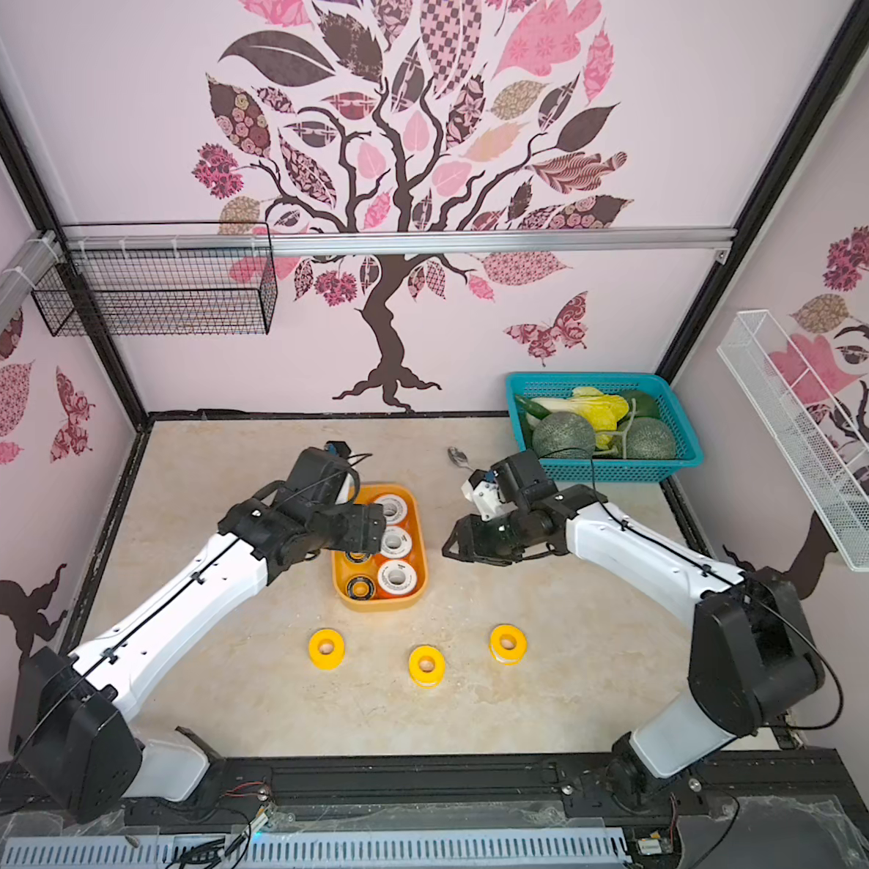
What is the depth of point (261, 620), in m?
0.928
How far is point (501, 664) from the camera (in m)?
0.873
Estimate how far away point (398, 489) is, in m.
1.024
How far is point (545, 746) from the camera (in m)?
0.795
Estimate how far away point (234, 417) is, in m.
1.270
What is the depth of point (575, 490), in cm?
66.8
